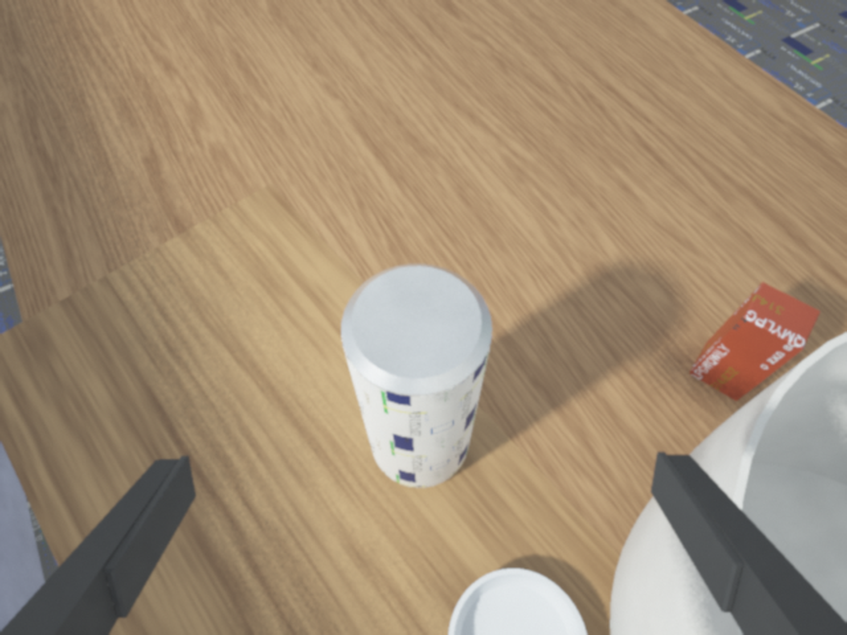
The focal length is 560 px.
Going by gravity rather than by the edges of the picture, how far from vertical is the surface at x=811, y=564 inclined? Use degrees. approximately 90 deg
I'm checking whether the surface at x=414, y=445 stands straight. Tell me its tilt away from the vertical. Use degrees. approximately 0 deg
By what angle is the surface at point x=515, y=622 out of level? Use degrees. approximately 0 deg
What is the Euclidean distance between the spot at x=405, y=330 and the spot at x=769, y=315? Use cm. approximately 19.2 cm
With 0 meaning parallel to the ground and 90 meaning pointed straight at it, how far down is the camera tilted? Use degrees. approximately 60 deg
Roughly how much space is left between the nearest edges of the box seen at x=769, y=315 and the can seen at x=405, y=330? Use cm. approximately 13.6 cm
